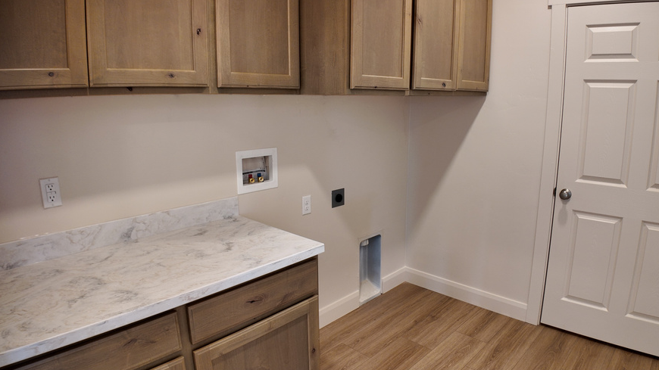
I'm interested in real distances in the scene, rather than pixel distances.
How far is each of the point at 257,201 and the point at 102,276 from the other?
2.97ft

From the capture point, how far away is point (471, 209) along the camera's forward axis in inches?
117

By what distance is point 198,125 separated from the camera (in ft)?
6.53

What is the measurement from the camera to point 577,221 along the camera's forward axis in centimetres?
252

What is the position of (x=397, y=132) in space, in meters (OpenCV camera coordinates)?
(0.50, -0.38, 3.12)

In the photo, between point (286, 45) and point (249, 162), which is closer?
point (286, 45)

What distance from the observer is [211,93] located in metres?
1.69

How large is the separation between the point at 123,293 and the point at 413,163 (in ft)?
7.61

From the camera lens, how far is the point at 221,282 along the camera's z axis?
146 centimetres

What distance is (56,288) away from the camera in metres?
1.42

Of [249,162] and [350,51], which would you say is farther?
[249,162]

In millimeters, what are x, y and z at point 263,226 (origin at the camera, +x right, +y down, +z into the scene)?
(-306, 193, 2017)

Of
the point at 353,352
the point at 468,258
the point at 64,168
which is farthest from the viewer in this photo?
the point at 468,258

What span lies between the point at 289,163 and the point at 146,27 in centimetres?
109

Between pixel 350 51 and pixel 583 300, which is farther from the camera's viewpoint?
pixel 583 300

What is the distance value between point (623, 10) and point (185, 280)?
8.17ft

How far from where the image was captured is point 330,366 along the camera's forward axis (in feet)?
7.84

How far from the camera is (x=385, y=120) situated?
2989 millimetres

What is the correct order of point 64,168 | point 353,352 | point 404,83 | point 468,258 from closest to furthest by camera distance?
point 64,168 → point 404,83 → point 353,352 → point 468,258

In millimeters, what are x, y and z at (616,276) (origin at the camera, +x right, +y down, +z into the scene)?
(1670, 533, 2431)

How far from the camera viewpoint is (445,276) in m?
3.19

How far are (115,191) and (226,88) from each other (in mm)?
611

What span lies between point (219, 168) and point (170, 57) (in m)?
0.66
